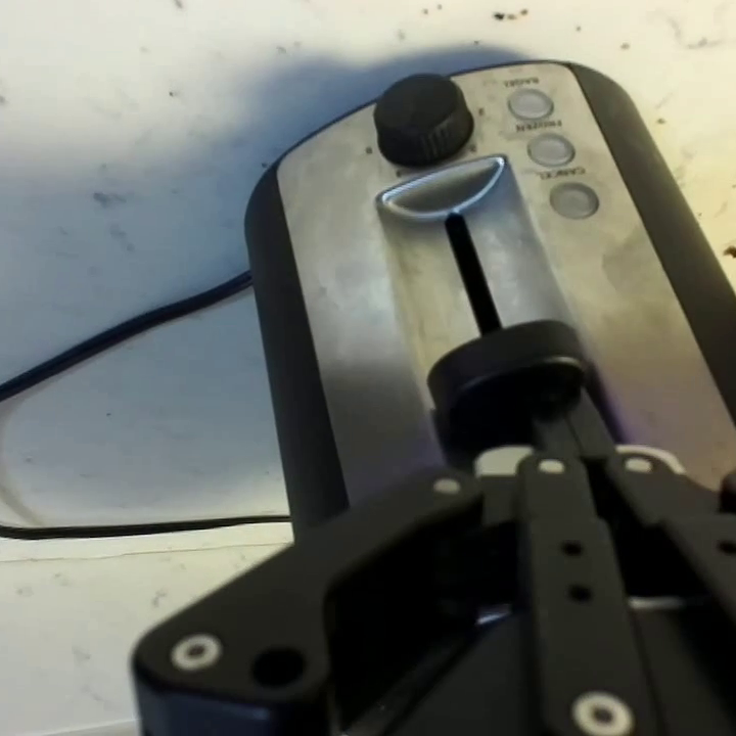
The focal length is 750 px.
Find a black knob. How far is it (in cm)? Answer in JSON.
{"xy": [423, 116], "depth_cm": 20.2}
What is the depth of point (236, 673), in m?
0.08
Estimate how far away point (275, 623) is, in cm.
9.1
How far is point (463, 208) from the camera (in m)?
0.21
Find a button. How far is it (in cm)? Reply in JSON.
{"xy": [573, 197], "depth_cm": 19.9}
